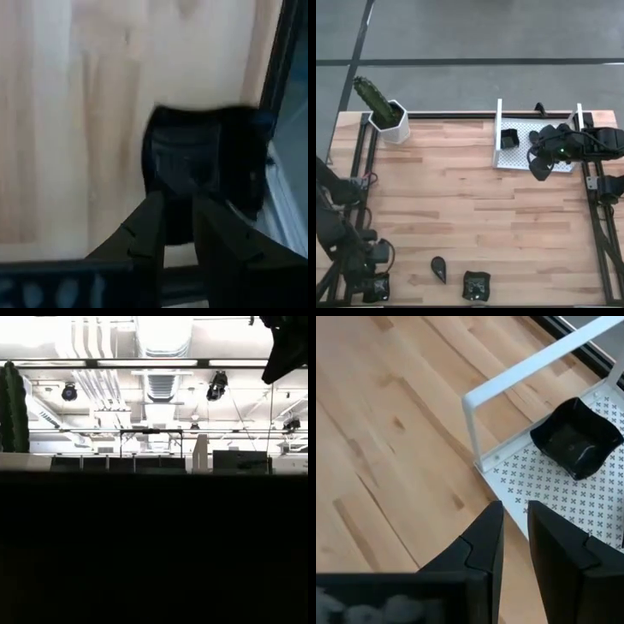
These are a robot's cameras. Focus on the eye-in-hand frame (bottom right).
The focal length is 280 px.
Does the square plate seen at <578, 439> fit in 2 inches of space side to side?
No
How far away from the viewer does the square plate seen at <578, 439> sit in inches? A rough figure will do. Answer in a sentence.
The square plate seen at <578, 439> sits 15 inches from the camera.
